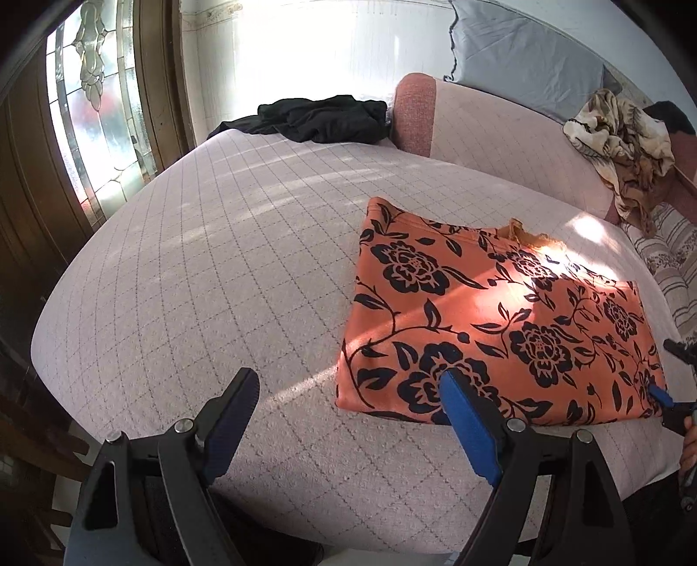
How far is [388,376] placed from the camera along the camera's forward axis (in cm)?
18.3

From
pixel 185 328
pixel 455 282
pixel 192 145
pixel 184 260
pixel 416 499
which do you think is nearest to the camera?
pixel 416 499

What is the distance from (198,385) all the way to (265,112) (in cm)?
70.3

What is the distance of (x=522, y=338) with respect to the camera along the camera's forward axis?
204mm

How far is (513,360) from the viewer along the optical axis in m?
0.19

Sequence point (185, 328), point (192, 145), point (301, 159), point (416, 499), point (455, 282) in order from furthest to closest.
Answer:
point (192, 145)
point (301, 159)
point (455, 282)
point (185, 328)
point (416, 499)

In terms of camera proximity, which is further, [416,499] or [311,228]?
[311,228]

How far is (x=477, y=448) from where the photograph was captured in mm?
71

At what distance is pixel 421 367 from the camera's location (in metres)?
0.19

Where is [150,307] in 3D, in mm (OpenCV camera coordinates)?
(-207, 8, 227)

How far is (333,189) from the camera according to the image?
39.9cm

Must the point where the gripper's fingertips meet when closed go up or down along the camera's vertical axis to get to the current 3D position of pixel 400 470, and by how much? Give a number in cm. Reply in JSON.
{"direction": "down", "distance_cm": 8.5}

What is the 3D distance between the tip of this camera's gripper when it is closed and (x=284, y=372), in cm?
8.6

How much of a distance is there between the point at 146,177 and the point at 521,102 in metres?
1.28

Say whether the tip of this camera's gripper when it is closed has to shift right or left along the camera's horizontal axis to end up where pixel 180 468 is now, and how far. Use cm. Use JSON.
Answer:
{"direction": "left", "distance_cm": 4.4}

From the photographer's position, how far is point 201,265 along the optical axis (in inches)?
10.68

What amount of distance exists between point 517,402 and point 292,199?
1.221ft

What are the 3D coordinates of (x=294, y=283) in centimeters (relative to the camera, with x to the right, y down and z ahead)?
(-5.2, -1.6, 26.0)

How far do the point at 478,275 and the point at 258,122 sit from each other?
69.5 centimetres

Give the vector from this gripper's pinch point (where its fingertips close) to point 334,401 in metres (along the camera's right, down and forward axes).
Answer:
(-0.009, 0.040, 0.057)

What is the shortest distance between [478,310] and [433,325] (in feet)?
0.18

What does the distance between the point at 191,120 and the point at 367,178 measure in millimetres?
935

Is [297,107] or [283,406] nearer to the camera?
[283,406]

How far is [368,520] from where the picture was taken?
137mm

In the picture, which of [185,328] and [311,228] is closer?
[185,328]

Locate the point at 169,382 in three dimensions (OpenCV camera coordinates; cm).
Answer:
(-15.0, 7.0, 18.2)

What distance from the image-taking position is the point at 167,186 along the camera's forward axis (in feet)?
1.39
